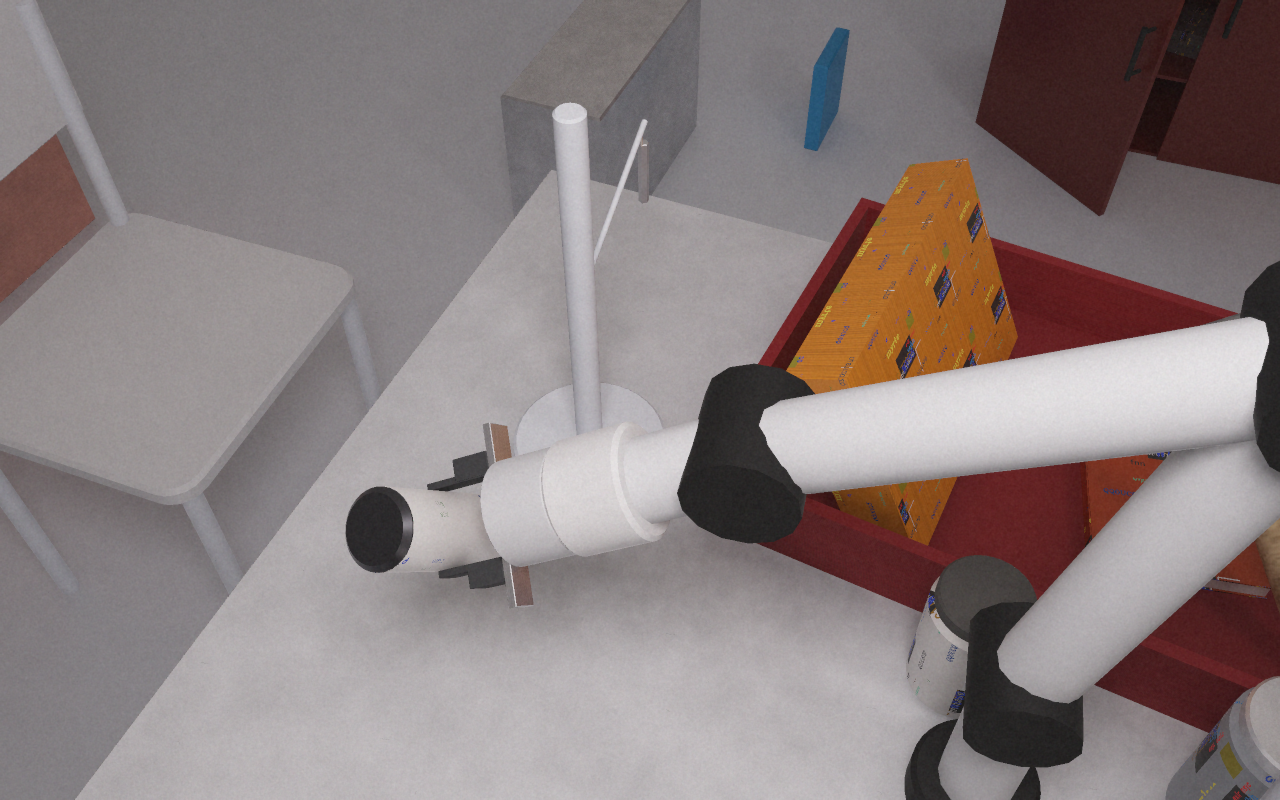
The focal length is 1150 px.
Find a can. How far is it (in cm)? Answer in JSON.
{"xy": [416, 530], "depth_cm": 70.0}
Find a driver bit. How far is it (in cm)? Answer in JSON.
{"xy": [643, 172], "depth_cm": 100.6}
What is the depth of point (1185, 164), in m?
2.537
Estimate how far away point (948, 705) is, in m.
0.884
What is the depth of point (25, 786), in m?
1.629
